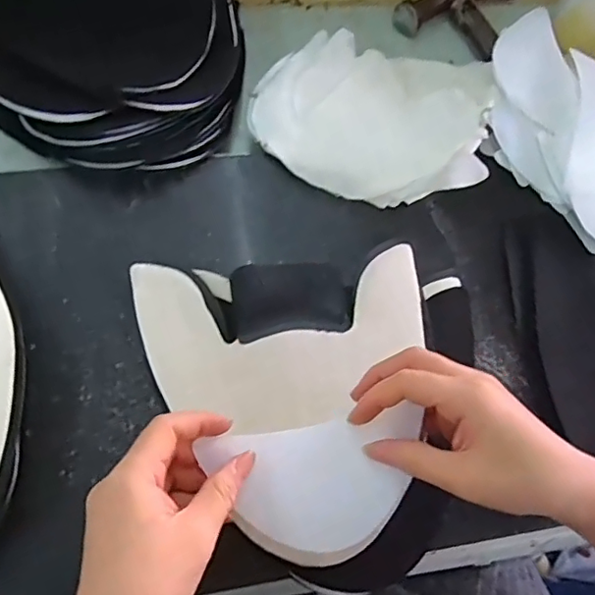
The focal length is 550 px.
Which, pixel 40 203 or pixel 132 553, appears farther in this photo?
pixel 40 203

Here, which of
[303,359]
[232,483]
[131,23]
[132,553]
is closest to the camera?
[132,553]

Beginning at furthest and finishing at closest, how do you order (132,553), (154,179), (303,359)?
(154,179), (303,359), (132,553)

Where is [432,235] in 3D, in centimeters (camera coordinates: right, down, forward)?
(10.4, -4.8, 42.6)

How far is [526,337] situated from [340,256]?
0.477 feet

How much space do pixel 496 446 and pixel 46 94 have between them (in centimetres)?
39.1

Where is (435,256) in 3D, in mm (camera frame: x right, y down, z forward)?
(104, -31, 419)

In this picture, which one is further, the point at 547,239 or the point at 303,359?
the point at 547,239

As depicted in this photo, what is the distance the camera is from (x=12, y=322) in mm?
342

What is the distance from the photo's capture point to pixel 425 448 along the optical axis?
30.4 cm

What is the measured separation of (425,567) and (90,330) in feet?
0.937

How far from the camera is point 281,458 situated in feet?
1.068

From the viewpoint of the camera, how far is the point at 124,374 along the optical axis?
0.361 meters

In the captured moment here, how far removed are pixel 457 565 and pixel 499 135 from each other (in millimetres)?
325

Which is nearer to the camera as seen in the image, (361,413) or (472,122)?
(361,413)

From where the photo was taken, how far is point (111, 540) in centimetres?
25.9

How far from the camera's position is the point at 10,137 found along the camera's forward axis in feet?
1.467

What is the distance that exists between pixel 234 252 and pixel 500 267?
7.79 inches

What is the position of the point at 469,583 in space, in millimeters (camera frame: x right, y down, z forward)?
(131, 218, 422)

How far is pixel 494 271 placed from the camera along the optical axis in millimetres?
413

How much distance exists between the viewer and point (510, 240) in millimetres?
424

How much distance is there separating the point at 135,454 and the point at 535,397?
0.268 meters

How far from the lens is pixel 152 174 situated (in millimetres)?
415
